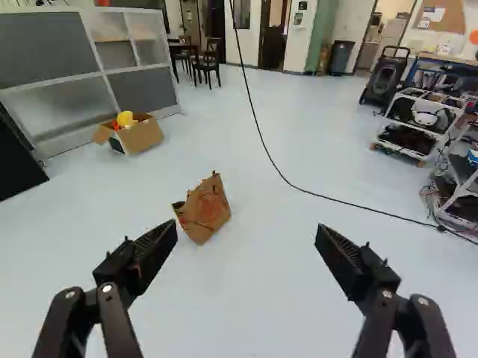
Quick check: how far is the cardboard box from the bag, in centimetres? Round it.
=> Estimated: 142 centimeters.
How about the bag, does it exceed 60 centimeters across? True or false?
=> False
